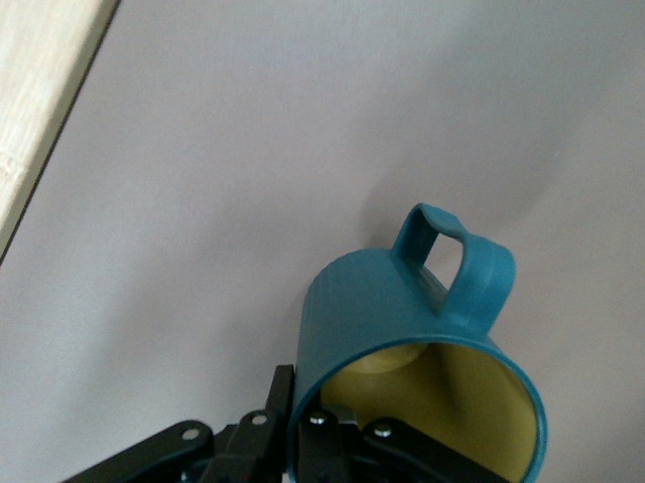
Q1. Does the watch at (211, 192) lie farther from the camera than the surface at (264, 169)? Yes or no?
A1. No watch in view, so I can't say.

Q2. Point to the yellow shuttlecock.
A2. I can't spot any yellow shuttlecock.

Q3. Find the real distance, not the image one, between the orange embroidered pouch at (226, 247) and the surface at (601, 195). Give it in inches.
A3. I'd need a view that shows the orange embroidered pouch, and this one doesn't.

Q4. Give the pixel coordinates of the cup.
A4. (403, 323)

